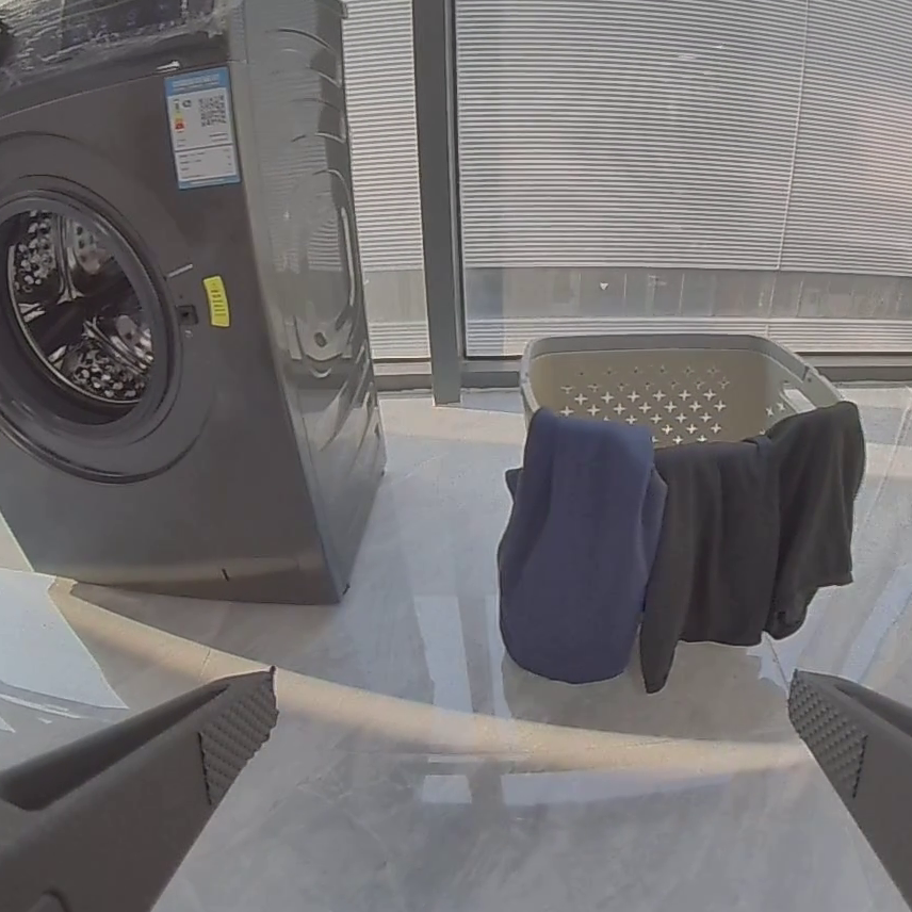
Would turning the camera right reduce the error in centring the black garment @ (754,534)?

yes

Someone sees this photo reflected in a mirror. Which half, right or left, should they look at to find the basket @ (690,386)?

left

